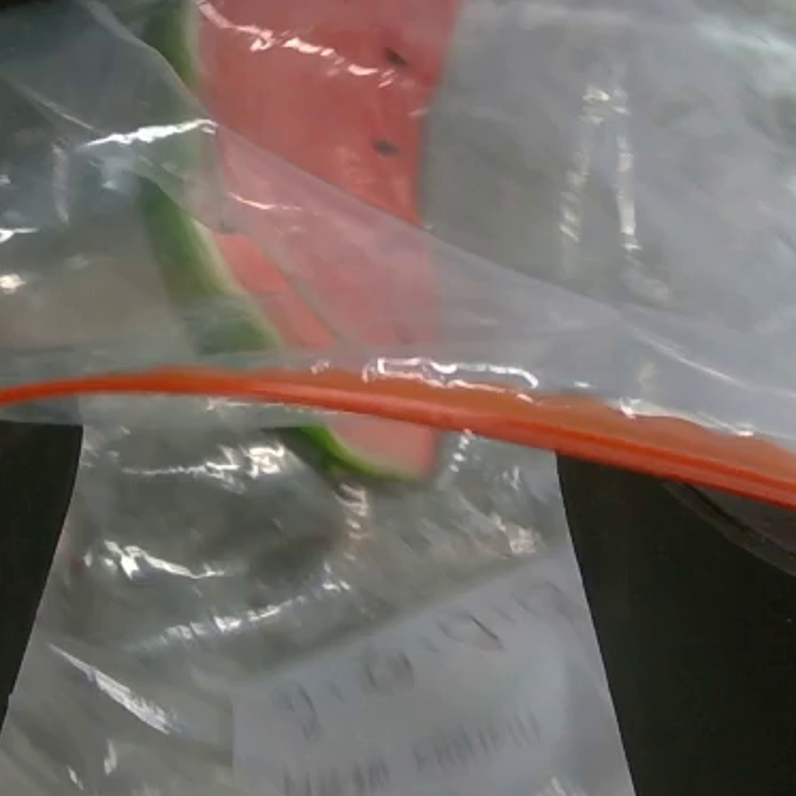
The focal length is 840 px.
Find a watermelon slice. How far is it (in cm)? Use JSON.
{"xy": [310, 39], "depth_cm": 18.9}
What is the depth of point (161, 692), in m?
0.171
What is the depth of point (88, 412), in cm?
17.6
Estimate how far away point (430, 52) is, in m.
0.194
